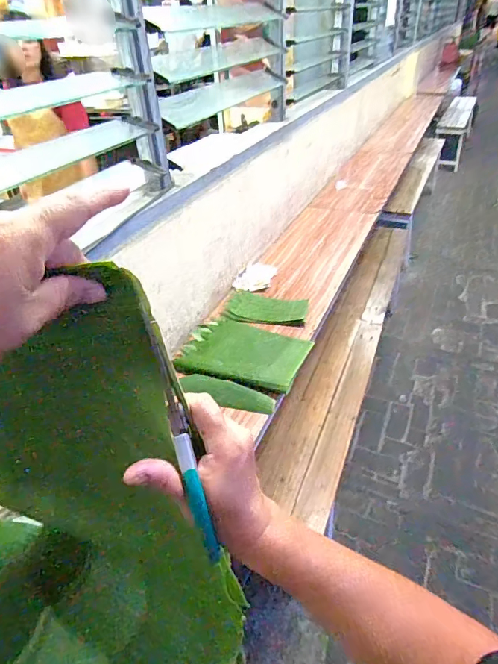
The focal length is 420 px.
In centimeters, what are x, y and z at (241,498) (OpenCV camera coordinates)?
(-0.6, 12.6, 31.9)

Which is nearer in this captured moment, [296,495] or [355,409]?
[296,495]

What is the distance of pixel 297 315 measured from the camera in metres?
1.175

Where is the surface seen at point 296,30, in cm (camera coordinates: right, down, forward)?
(24.0, -153.1, 212.6)

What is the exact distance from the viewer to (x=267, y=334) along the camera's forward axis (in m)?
1.116

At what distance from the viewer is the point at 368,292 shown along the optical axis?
1.869m

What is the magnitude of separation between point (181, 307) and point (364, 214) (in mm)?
1024

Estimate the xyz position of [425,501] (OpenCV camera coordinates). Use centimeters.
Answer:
(66.7, 64.2, 158.6)

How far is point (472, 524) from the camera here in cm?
155.8

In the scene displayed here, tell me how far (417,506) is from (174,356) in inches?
43.11

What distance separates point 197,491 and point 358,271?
186.0 cm

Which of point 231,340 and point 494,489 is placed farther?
point 494,489

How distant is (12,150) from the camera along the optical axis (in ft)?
2.511

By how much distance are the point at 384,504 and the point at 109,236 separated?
130.8cm

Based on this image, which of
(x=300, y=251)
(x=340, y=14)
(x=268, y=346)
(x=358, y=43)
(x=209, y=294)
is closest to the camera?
(x=268, y=346)

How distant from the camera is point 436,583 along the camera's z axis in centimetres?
137.1

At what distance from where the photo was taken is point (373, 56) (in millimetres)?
2382

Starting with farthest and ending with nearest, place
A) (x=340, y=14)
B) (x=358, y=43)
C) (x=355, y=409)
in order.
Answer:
1. (x=358, y=43)
2. (x=340, y=14)
3. (x=355, y=409)

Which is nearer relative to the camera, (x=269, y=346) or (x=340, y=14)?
(x=269, y=346)

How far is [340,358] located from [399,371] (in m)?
0.635

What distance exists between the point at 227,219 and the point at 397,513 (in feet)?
3.862

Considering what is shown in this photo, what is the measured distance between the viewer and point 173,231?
1.021 m

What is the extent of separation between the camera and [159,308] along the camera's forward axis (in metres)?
1.021
